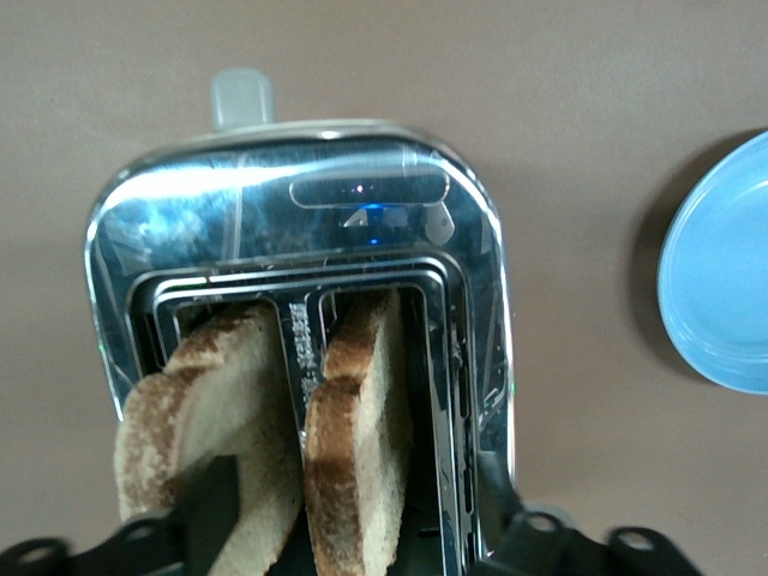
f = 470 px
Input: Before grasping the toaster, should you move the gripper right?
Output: no
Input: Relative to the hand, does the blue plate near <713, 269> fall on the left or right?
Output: right
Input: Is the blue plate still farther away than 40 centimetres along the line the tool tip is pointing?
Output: no
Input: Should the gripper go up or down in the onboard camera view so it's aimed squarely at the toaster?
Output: up
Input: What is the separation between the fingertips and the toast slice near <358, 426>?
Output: 3 centimetres
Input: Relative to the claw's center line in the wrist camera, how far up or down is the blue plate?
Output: up by 6 centimetres
